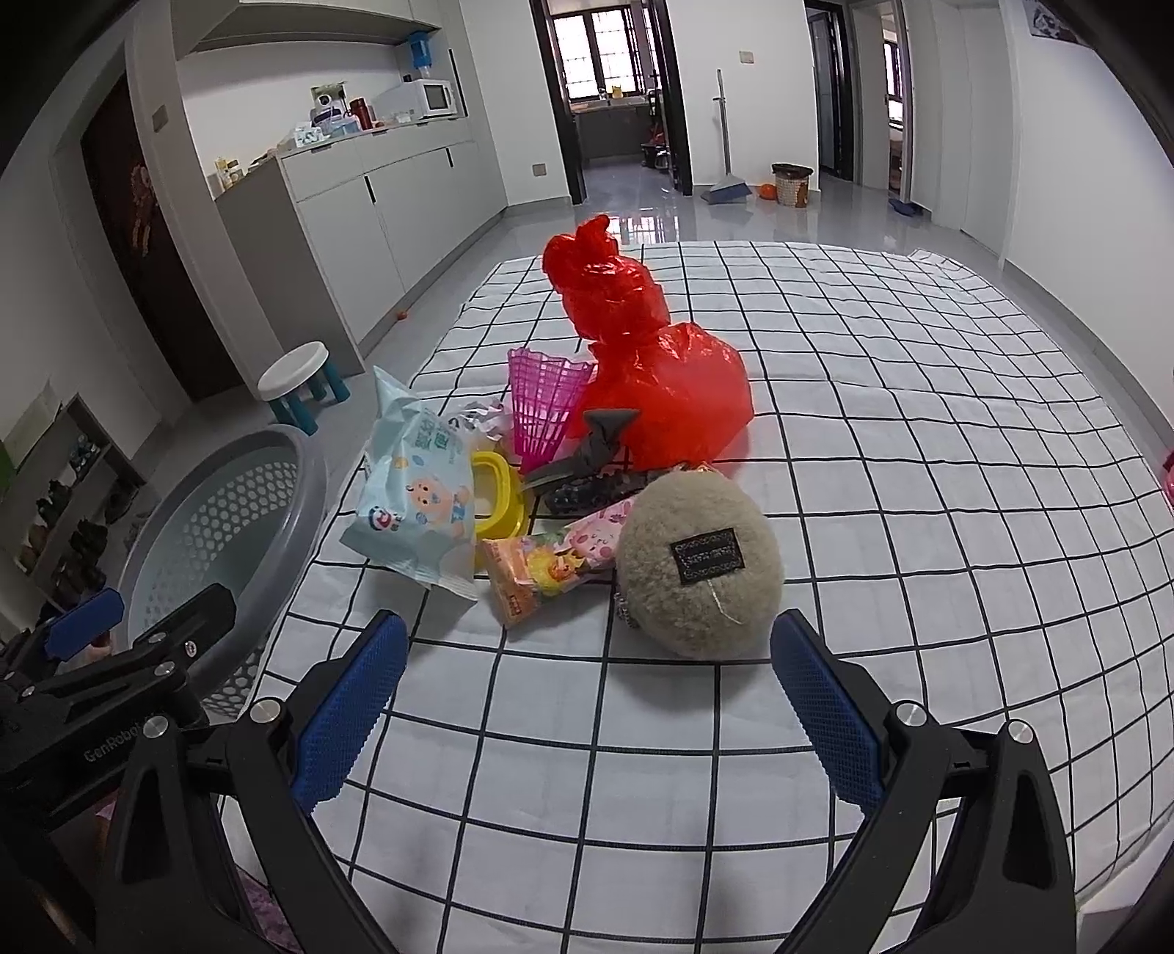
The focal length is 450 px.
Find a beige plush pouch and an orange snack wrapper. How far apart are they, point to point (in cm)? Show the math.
Beige plush pouch: at (698, 566), depth ~ 15.5 cm
Orange snack wrapper: at (536, 580), depth ~ 19.2 cm
Gap in the image plane ~ 6.2 cm
Depth gap = 19.2 - 15.5 = 3.7 cm
Total distance = sqrt(gap in the image plane**2 + depth gap**2) = sqrt(6.2**2 + 3.7**2) = 7.2 cm
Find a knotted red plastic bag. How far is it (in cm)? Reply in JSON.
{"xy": [661, 368], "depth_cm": 21.4}
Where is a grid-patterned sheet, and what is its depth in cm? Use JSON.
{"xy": [881, 441], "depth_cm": 23.7}
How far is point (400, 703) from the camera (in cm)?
17.8
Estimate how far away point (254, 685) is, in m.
0.187
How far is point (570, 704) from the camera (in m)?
0.171
